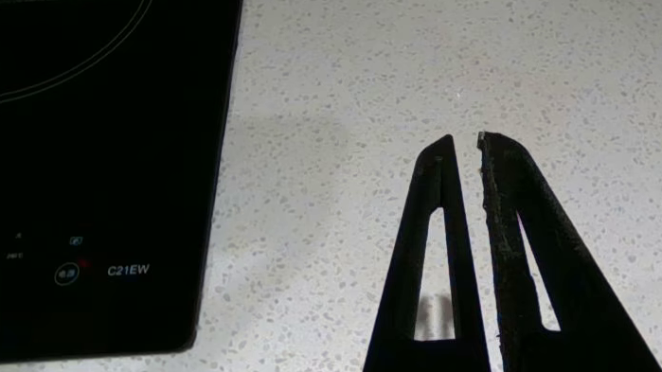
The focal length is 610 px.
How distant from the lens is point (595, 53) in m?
0.37

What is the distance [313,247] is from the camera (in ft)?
1.09

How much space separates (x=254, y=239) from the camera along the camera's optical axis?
1.121 feet

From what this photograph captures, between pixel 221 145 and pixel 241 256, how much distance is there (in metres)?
0.07

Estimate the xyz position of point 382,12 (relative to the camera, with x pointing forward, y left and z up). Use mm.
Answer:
(415, -35, 119)

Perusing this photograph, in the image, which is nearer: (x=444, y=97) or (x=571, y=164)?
(x=571, y=164)

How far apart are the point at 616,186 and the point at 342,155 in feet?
0.52

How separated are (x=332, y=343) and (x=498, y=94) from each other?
0.588 ft

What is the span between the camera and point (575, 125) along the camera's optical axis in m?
0.35

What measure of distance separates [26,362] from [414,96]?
0.25 meters

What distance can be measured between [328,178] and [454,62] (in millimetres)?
114

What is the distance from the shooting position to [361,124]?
37.0 centimetres

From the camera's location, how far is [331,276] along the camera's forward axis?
0.32m

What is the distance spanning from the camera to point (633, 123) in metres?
0.34

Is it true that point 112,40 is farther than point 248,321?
Yes

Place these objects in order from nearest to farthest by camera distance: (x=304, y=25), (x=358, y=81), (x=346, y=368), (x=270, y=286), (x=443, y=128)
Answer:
(x=346, y=368)
(x=270, y=286)
(x=443, y=128)
(x=358, y=81)
(x=304, y=25)

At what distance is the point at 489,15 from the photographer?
1.314ft

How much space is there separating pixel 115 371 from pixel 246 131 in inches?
5.85

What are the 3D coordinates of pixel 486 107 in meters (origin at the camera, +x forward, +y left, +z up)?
(0.363, -0.095, 0.048)

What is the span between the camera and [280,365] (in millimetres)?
303

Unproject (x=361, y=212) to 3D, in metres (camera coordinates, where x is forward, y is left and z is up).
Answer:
(0.339, -0.017, -0.015)

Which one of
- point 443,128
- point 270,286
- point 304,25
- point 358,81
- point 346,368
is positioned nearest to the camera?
point 346,368

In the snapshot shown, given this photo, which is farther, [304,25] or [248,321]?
[304,25]
